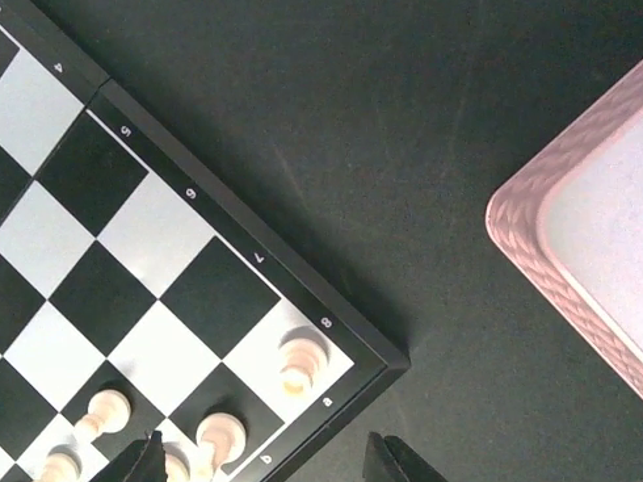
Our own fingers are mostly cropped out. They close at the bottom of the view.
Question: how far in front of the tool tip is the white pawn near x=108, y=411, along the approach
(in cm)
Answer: I'd say 7.6 cm.

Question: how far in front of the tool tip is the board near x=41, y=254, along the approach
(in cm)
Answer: I'd say 10.3 cm.

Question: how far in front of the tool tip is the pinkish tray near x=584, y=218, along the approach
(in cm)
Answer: I'd say 4.7 cm.

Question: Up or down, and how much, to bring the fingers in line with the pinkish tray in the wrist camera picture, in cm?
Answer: It's 3.2 cm up.

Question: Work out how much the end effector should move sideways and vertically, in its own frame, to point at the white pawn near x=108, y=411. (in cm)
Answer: Move the gripper 5.6 cm left and 5.2 cm down.

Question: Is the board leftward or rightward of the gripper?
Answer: Left, as far as I can tell.

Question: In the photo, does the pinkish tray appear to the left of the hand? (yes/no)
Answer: no

